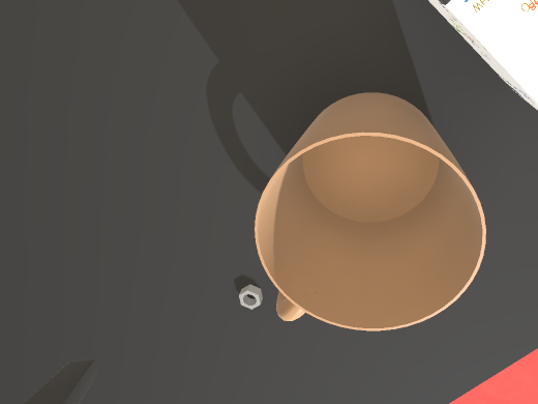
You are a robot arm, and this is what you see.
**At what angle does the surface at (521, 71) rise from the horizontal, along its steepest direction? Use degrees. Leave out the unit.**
1

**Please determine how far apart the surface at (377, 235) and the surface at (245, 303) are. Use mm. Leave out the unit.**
100

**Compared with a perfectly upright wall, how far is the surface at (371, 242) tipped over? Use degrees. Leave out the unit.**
4

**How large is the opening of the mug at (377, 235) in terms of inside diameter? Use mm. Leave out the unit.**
80

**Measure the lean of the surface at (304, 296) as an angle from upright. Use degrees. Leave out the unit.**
2

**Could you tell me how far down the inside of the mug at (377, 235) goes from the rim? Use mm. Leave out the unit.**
80

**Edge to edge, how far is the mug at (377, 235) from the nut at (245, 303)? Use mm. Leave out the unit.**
48

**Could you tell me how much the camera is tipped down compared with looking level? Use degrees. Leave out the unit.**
61

